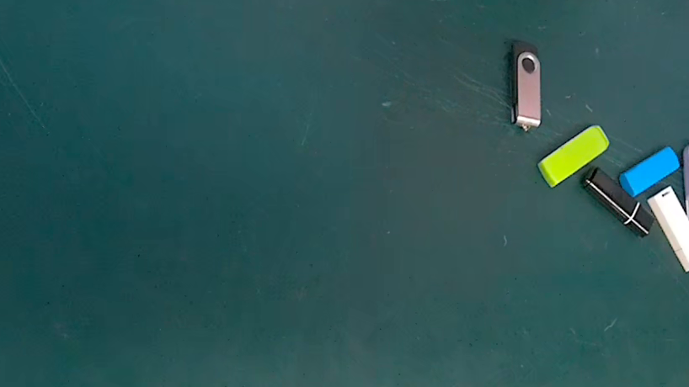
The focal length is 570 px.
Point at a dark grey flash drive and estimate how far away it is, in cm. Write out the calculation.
Position in the image: (528, 70)
Edge pixels: (526, 43), (526, 129)
Size in the image = 129 - 43 = 86 px
True size: about 5.5 cm
Distance from the camera = focal length * true size / size in the image = 570 * 5.5 / 86 = 36.5 cm
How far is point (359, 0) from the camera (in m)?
0.343
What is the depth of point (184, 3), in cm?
30.7
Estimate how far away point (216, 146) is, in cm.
29.8
